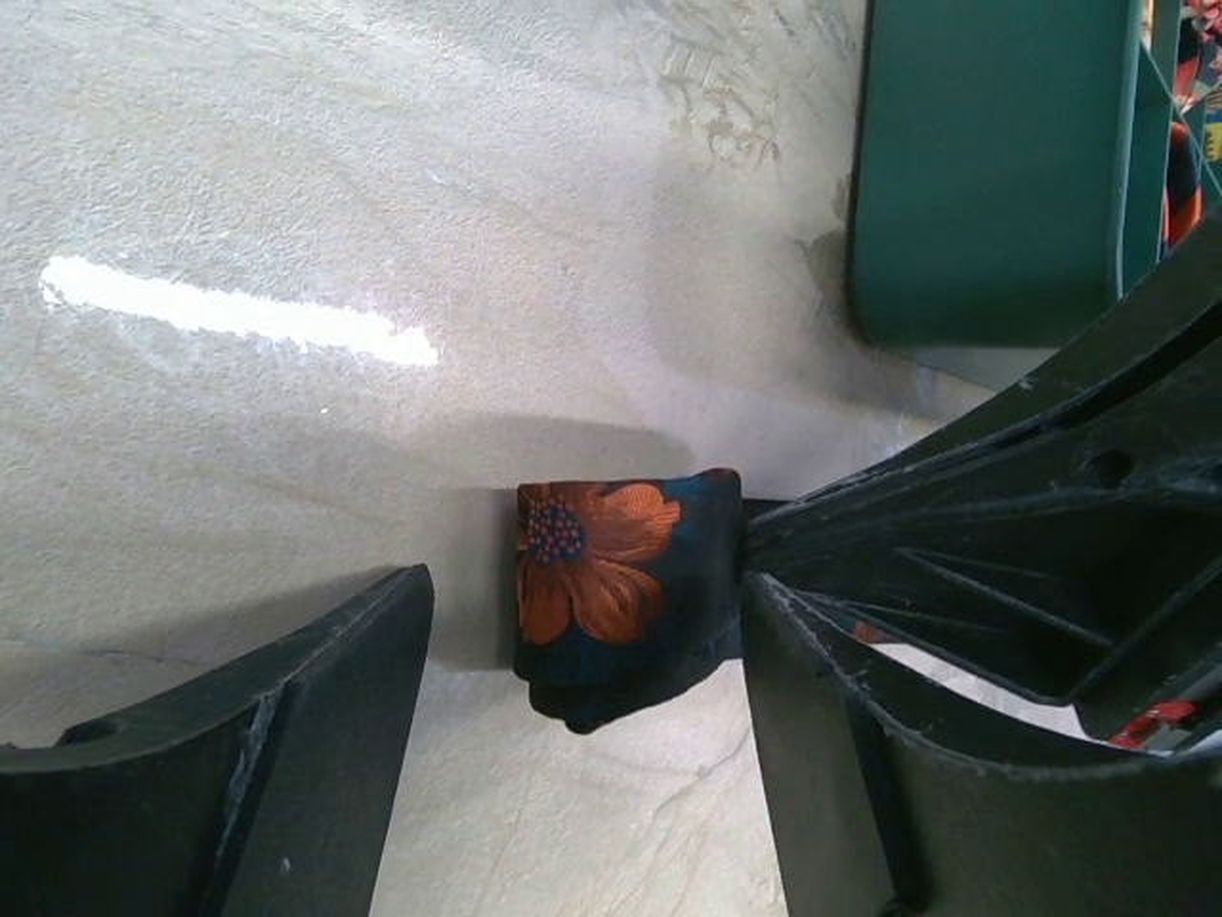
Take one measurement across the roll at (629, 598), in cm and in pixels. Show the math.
Real span ≈ 4.5 cm
Edges: (629, 480), (629, 713)
Apparent span = 713 - 480 = 233 px
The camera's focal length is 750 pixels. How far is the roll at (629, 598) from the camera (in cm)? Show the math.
Depth = focal length * real span / apparent span = 750 * 4.5 / 233 = 14.5 cm
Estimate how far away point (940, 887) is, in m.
0.060
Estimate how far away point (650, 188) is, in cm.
19.1
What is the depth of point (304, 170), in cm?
13.3
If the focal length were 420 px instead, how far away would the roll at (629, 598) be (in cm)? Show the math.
Depth = focal length * real span / apparent span = 420 * 4.5 / 233 = 8.1 cm
